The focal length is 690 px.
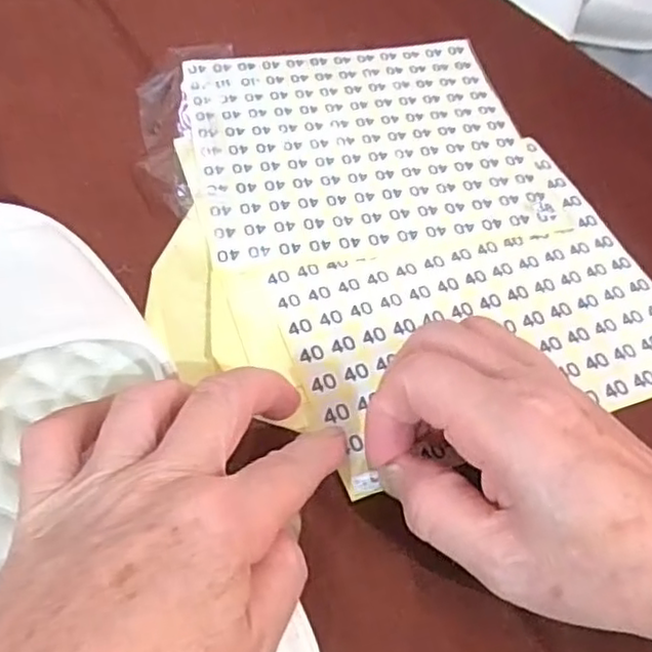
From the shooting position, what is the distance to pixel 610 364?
286 mm

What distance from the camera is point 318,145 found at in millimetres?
353

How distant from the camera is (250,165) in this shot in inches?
13.46

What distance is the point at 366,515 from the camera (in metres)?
0.244

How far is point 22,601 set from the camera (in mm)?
170

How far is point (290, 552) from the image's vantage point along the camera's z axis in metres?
0.205

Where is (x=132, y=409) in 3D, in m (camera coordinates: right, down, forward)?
(-0.061, 0.026, 0.215)

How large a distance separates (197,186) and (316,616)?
204mm

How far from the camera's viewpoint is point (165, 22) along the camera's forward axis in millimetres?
414

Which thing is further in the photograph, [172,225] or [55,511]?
[172,225]

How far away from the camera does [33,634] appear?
0.521 feet

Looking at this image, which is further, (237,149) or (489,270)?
(237,149)

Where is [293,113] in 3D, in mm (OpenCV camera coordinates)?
(-17, -114, 368)

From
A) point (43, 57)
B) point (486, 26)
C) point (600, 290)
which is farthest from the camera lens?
point (486, 26)

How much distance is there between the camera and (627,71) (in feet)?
2.001

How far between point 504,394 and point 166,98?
0.258 m

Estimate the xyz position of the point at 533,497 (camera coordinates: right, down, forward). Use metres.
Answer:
(0.059, 0.049, 0.196)

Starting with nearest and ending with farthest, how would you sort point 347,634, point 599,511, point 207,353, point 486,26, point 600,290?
point 599,511 → point 347,634 → point 207,353 → point 600,290 → point 486,26

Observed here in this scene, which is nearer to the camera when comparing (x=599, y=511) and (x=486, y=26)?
(x=599, y=511)

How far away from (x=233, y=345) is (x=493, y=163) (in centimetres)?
17.0

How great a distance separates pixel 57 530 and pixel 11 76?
283 millimetres

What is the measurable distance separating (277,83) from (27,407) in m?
0.227

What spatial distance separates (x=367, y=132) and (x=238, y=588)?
25.6 centimetres
